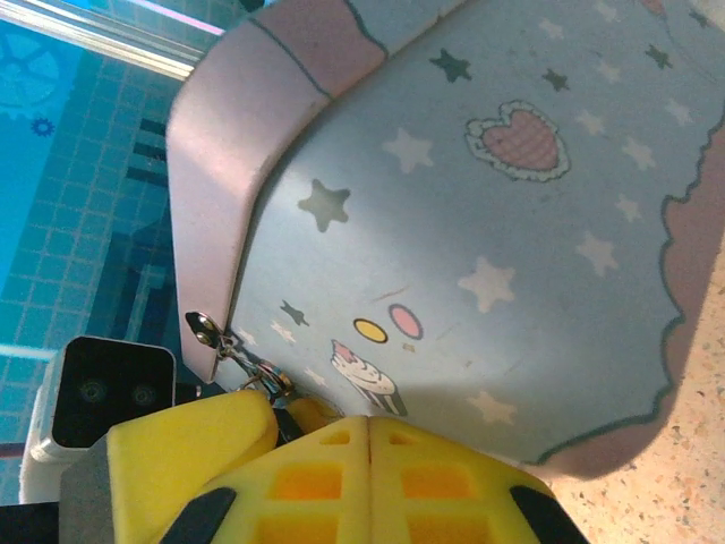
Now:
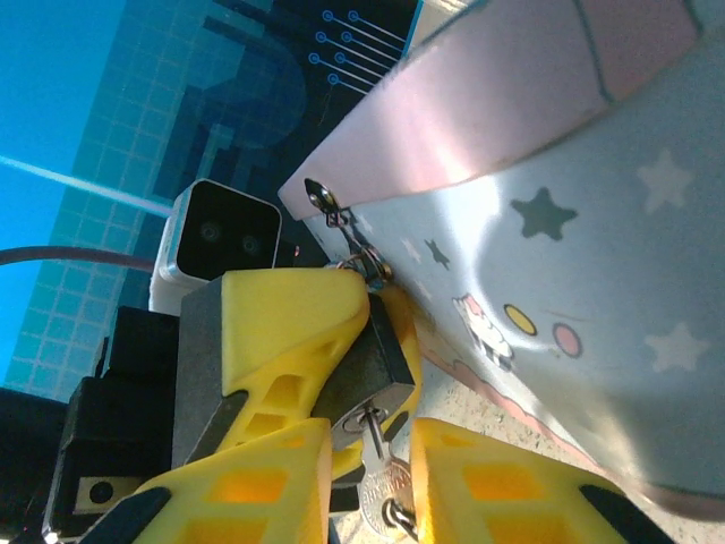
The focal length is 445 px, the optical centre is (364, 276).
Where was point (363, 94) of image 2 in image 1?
hidden
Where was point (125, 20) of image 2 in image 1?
[45, 181]
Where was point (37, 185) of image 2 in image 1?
out of view
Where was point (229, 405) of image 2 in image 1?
moved
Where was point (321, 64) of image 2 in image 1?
hidden
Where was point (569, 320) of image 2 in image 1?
moved
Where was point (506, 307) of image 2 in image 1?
moved
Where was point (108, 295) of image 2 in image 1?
hidden
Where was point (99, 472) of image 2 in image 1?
out of view
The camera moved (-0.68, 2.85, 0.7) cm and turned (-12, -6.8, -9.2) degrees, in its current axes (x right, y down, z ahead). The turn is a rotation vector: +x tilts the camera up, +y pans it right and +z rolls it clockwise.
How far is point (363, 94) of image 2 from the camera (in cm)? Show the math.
Match in image 1: hidden, so can't triangulate
Depth ≈ 74.2 cm
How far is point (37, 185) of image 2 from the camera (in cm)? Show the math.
Match in image 1: out of view, so can't triangulate
Depth ≈ 62.4 cm
